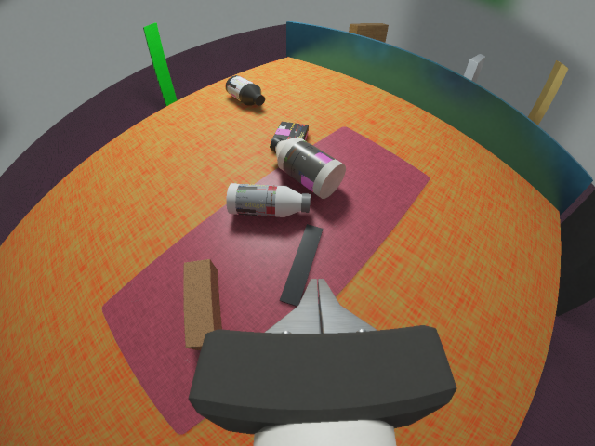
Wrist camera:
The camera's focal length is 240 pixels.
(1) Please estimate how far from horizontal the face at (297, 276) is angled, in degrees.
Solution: 0
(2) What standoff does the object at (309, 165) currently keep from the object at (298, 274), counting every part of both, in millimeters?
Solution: 50
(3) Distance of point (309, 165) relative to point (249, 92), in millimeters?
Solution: 338
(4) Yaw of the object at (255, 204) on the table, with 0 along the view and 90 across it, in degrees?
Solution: 87
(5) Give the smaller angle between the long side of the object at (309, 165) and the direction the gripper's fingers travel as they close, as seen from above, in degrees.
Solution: 44
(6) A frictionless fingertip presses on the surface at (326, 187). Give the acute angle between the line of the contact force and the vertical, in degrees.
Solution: 89
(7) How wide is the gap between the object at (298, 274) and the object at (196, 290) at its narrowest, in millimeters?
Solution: 84
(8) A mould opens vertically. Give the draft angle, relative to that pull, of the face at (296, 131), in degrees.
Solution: 90
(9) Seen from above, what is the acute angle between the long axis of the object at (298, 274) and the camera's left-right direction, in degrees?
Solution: 72
